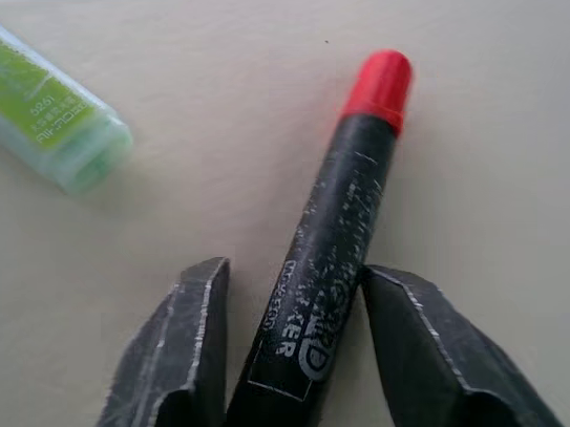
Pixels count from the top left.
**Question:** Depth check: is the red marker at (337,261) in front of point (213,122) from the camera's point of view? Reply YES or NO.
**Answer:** YES

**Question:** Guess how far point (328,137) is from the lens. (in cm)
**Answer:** I'd say 12.7 centimetres.

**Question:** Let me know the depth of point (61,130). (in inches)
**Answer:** Somewhere near 3.7 inches.

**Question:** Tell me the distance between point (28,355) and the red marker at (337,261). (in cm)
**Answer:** Somewhere around 6.9 centimetres.

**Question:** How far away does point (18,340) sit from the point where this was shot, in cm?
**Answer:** Depth: 8.4 centimetres.

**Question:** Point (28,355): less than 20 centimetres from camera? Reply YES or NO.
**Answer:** YES

